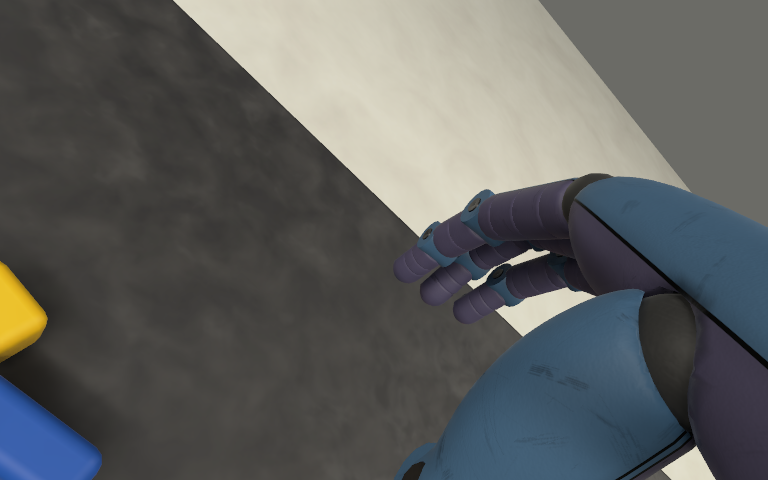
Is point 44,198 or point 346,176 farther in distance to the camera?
point 346,176

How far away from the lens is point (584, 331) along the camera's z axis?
8.3cm

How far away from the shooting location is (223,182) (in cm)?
45.9

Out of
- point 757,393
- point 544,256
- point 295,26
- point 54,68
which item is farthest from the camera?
point 295,26

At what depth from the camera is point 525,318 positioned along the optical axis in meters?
2.043

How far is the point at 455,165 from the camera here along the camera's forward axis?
2.171m

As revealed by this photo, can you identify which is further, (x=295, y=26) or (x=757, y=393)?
(x=295, y=26)

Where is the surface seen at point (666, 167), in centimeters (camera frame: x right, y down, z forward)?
(241.2, -61.9, 422.5)

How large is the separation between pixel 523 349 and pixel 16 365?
34.3 cm

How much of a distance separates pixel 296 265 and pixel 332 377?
0.360 feet

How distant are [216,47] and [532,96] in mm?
2801

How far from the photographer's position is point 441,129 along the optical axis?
7.271 ft

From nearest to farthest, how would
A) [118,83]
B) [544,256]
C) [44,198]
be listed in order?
[544,256] → [44,198] → [118,83]

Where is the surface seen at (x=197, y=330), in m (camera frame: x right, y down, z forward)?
(-0.147, 0.071, 0.390)

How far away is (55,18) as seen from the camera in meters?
0.419

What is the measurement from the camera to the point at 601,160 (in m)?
3.318

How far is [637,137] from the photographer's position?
4.043 m

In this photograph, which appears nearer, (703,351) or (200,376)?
(703,351)

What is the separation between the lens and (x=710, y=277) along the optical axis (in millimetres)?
77

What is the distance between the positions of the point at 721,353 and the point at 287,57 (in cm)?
186.3

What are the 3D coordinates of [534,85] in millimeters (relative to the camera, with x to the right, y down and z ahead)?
(944, -969, 3104)

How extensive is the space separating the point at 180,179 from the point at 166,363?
0.525 ft

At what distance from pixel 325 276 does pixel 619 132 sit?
153.38 inches
